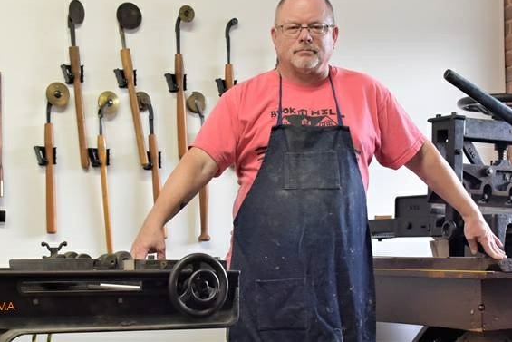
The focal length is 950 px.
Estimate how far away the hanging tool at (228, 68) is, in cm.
410.9
